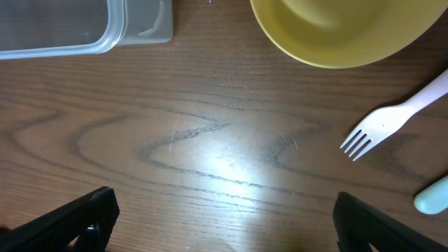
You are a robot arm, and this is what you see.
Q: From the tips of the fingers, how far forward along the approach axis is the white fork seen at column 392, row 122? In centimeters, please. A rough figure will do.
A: 10 centimeters.
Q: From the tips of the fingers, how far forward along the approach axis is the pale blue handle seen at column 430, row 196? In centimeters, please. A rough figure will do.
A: 8 centimeters.
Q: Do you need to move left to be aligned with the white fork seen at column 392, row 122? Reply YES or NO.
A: NO.
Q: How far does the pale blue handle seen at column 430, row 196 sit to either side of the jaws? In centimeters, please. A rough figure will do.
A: Right by 18 centimeters.
